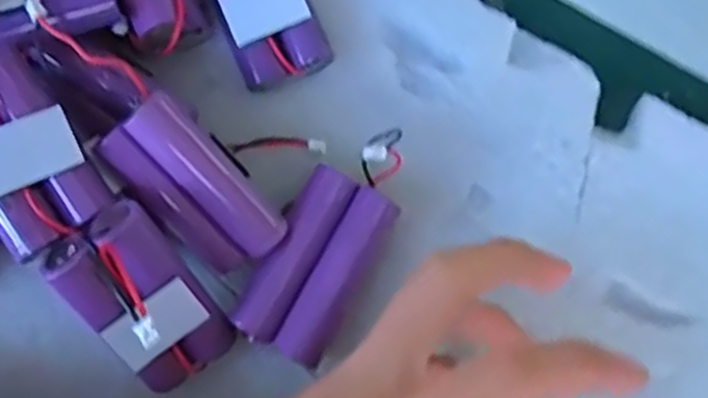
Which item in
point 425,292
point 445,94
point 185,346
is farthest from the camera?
point 445,94

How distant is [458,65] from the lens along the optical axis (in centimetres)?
29.8

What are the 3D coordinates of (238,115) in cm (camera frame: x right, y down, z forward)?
(-4.6, -3.3, 29.3)

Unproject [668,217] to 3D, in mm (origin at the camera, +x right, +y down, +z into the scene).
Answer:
(117, 6, 286)

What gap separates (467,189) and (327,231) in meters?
0.059

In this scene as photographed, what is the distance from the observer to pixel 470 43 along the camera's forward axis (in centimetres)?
29.9

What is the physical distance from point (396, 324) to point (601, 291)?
9.8 cm

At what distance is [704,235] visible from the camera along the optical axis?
0.934 ft

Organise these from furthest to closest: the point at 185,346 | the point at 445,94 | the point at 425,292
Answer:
the point at 445,94
the point at 185,346
the point at 425,292

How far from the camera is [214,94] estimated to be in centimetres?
29.3

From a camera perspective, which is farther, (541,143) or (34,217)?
(541,143)

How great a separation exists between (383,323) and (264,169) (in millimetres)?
87

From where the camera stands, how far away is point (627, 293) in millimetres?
283

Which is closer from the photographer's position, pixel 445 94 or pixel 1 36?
pixel 1 36

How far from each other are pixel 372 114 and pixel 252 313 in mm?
89

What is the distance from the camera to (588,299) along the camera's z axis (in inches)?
11.13

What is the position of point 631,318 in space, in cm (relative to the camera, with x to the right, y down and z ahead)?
(10.1, 4.3, 28.2)

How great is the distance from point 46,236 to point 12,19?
7.4 centimetres

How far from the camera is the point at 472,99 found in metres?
0.296

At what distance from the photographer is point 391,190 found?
11.49 inches

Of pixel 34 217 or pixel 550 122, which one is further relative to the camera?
pixel 550 122

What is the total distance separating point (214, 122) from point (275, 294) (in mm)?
73

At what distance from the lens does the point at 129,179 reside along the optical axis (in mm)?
257
